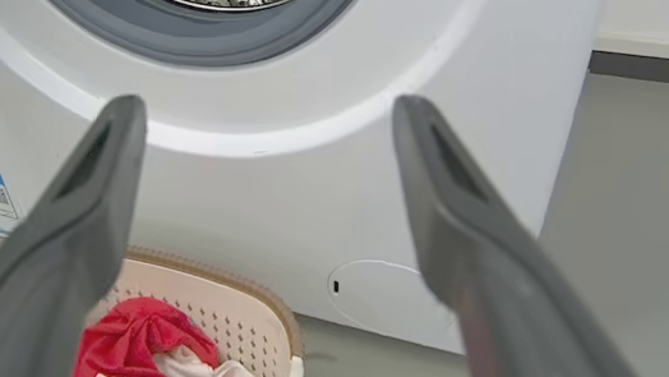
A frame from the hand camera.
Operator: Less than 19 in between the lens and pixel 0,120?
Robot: no
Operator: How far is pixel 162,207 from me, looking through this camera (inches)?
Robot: approximately 24.3 in
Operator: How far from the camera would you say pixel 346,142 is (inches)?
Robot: approximately 19.9 in
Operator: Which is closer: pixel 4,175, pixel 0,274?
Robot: pixel 0,274
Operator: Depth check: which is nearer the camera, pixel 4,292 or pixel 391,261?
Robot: pixel 4,292
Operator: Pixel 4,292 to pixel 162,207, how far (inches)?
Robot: approximately 21.9 in
